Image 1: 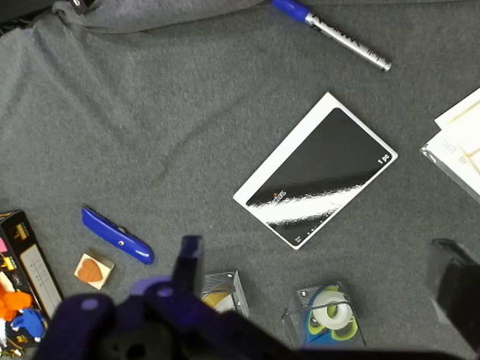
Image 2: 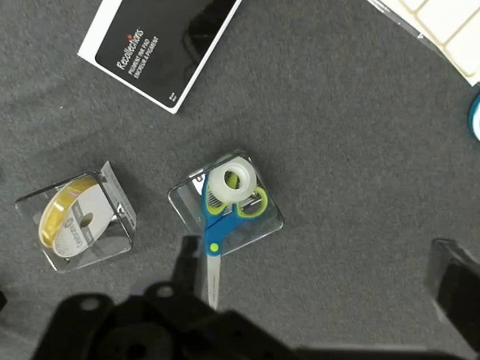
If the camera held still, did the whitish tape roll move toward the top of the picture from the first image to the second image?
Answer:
yes
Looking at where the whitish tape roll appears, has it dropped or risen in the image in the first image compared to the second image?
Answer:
dropped
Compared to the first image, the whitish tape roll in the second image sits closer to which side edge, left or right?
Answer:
left
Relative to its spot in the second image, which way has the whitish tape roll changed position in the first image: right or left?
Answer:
right
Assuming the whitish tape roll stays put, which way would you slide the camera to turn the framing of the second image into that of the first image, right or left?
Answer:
left
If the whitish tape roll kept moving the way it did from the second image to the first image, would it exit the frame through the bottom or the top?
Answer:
the bottom
